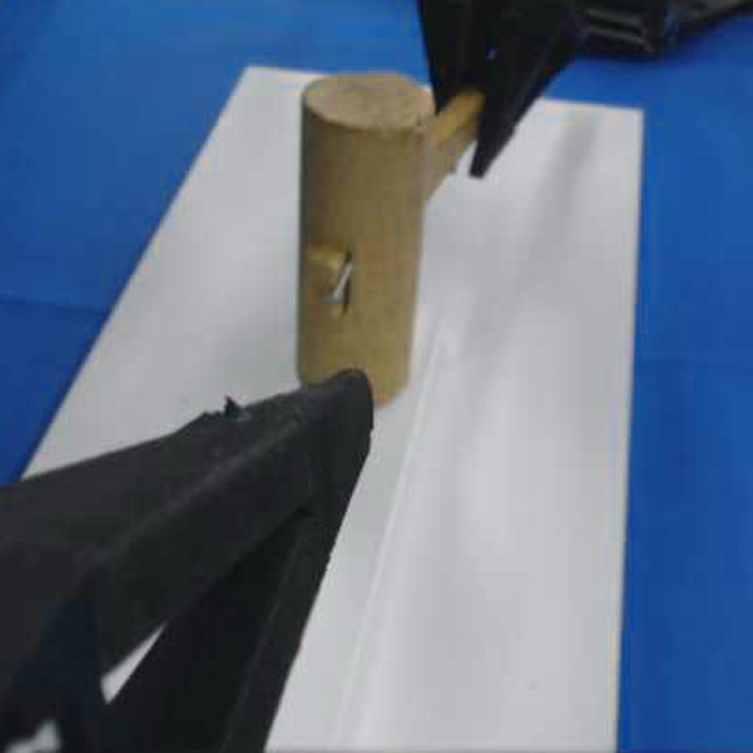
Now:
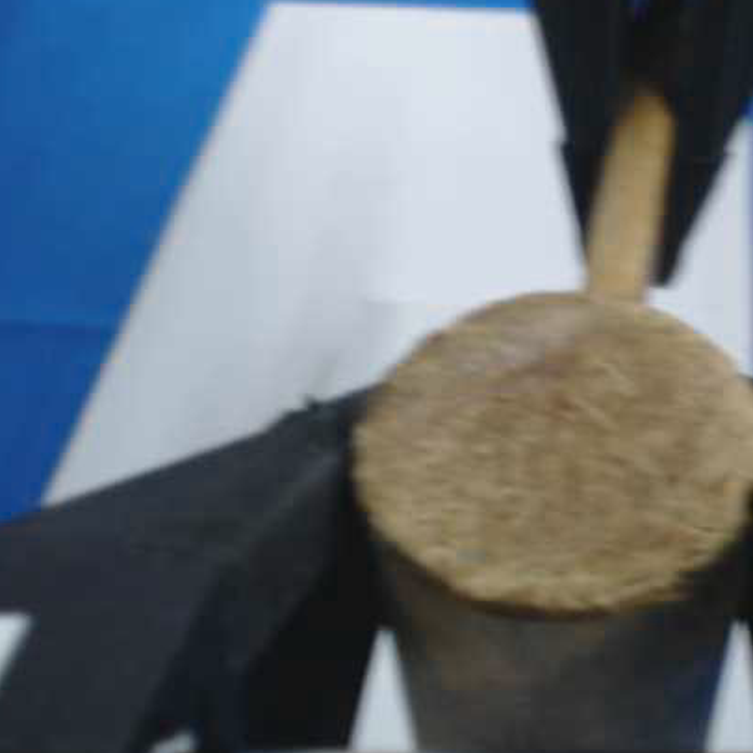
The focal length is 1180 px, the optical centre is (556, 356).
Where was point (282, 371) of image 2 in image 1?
[253, 349]
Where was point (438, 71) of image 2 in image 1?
hidden
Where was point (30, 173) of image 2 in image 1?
[39, 186]
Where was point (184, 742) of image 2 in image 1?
on the gripper
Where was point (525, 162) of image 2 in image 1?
[459, 206]
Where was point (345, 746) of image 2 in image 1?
on the gripper
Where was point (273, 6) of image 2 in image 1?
[251, 71]
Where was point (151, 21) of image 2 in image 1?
[145, 75]
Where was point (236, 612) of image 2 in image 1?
on the gripper
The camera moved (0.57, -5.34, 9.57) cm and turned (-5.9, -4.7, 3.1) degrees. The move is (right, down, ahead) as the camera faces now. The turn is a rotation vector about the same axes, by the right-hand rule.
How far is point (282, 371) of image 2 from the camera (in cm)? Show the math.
Same point in image 1: (253, 349)
Lens distortion: small
Corrected for the turn = (253, 349) rotated by (5.9, 4.7, -3.1) degrees = (350, 242)
Disparity in y = 242 - 371 = -129 px
Pixels from centre = 242 - 356 = -114 px
Depth = (focal length * move down - pixels from centre * move ahead) / disparity = (1180 * (-5.34) - (-114) * 9.57) / (-129) = (-6301.2 - (-1090.98)) / (-129) = -5210.22 / (-129) = 40.4 cm
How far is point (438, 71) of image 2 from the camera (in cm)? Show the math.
Same point in image 1: hidden, so can't triangulate
Depth: about 51.6 cm
